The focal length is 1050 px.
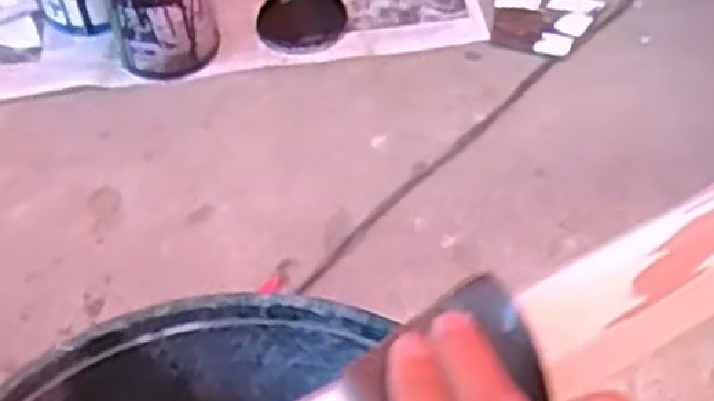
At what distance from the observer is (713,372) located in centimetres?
83.0

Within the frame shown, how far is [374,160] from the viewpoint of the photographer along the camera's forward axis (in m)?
0.970

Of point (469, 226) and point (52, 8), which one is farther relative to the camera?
point (52, 8)

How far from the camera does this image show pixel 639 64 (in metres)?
1.015

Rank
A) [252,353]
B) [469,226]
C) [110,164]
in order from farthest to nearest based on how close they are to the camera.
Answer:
[110,164], [469,226], [252,353]

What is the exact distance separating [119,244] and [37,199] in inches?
4.27

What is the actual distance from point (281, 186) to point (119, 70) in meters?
0.243

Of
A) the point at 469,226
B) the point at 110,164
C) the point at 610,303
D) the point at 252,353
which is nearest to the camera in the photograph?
the point at 610,303

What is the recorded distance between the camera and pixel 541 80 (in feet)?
3.392

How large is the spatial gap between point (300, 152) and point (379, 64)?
142 mm

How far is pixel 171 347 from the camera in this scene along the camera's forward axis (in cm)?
52.3

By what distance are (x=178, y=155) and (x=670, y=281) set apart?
26.13 inches

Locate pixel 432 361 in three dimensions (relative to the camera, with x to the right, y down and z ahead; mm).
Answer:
(24, 52, 340)

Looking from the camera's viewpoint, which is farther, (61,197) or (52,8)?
(52,8)

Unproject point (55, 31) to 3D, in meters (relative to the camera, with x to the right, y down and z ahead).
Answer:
(-0.322, -0.181, 1.118)

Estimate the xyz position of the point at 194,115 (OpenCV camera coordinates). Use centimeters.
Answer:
(-15.8, -8.3, 102.4)

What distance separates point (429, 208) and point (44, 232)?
13.72 inches

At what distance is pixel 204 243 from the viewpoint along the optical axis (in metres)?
0.926

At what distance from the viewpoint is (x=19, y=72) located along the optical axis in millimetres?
1093

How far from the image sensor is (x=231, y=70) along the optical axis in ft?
3.490

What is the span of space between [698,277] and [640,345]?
0.038 metres

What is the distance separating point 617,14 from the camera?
108.2cm

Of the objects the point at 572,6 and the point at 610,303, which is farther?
the point at 572,6
